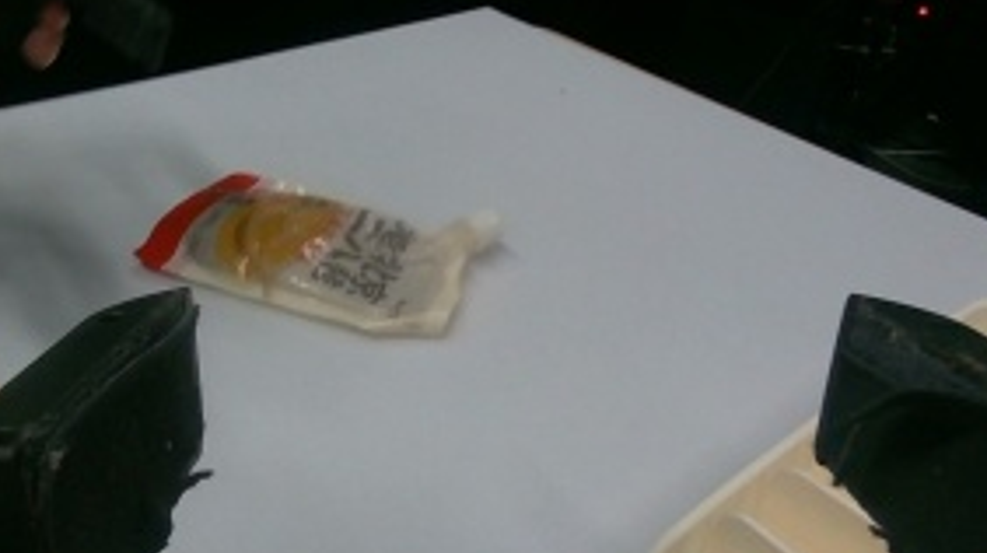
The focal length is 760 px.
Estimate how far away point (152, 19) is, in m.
0.307
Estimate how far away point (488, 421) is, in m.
0.307
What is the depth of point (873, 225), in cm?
43.6
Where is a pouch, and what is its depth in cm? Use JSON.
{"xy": [323, 253], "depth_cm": 36.7}
